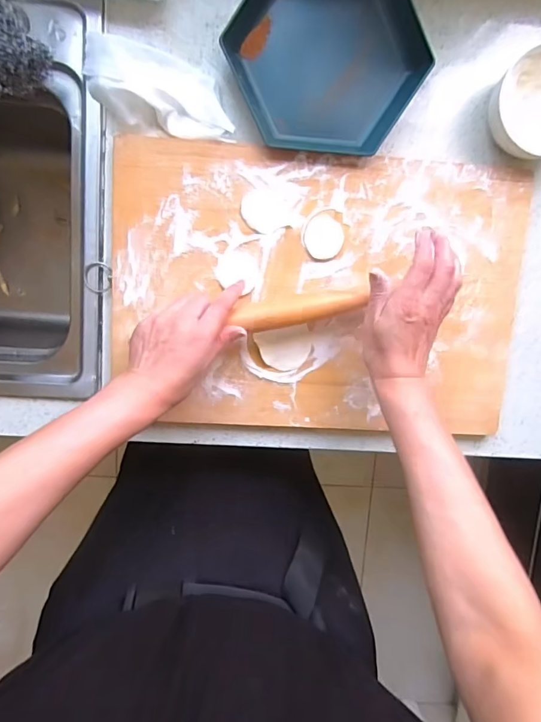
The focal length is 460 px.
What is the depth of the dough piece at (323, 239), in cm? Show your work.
Edges: (323, 210), (323, 261)
Real span: about 5.6 cm
Span in pixels = 261 - 210 = 51 px
Depth = focal length * real span / span in pixels = 460 * 5.6 / 51 = 50.5 cm
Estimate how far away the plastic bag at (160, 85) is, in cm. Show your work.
Edges: (84, 75), (234, 125)
Real span: about 16.4 cm
Span in pixels = sqrt((234 - 84)^2 + (125 - 75)^2) = 158 px
Depth = focal length * real span / span in pixels = 460 * 16.4 / 158 = 47.7 cm
